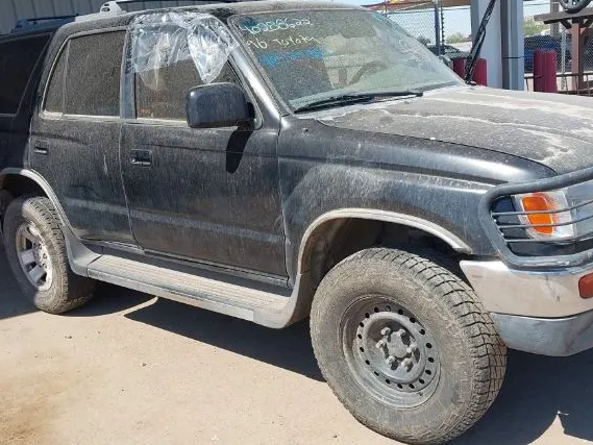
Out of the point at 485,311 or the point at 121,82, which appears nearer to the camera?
the point at 485,311

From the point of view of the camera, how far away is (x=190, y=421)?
3.75 m

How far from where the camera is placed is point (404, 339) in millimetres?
3308

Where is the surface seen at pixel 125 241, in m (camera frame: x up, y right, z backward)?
(-0.12, -1.10, -4.71)

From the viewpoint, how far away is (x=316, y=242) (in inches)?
138

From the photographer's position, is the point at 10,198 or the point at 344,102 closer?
the point at 344,102

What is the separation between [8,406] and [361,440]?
204 centimetres

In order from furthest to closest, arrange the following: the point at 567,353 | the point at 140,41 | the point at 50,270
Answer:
the point at 50,270, the point at 140,41, the point at 567,353

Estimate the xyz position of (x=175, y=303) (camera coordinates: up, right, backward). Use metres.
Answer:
(-0.62, -0.92, -5.52)

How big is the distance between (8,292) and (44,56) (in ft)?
6.99

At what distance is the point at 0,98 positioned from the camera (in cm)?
557

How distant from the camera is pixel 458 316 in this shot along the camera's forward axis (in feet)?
9.72

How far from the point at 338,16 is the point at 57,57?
1.96 m

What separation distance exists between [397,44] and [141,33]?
1556 millimetres

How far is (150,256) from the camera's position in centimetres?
462

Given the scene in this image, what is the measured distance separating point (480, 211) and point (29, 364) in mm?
3196

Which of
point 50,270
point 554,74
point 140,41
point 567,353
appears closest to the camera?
point 567,353

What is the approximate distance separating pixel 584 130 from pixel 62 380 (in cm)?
323

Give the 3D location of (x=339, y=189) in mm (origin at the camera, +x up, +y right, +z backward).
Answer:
(150, 194, -3301)

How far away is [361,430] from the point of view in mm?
3494

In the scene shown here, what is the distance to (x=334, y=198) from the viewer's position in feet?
10.9

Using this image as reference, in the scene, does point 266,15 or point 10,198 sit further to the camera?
point 10,198

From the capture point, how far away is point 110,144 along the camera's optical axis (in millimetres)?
4498
